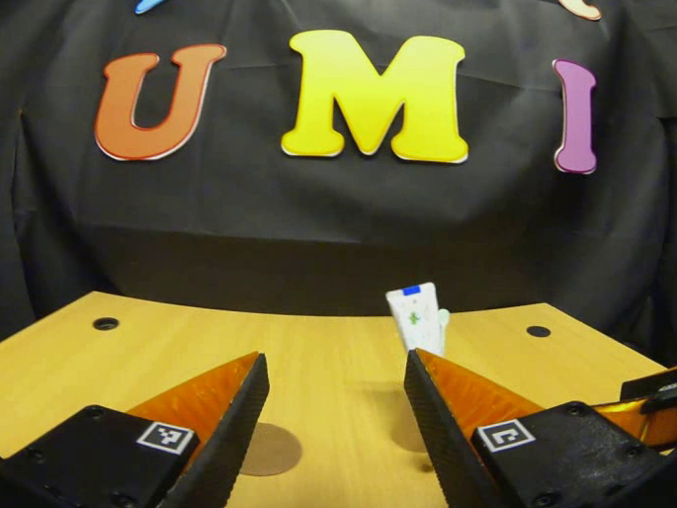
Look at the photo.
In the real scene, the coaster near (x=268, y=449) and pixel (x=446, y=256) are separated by 45.8 centimeters, point to point.
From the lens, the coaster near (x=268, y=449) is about 24.3 centimeters away.
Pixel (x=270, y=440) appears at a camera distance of 25.6 centimeters.
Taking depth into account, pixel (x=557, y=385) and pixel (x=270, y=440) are 36.1 centimeters apart.
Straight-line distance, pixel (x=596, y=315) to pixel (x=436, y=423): 86.3 centimeters.
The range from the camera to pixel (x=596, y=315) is 62.5 centimeters.
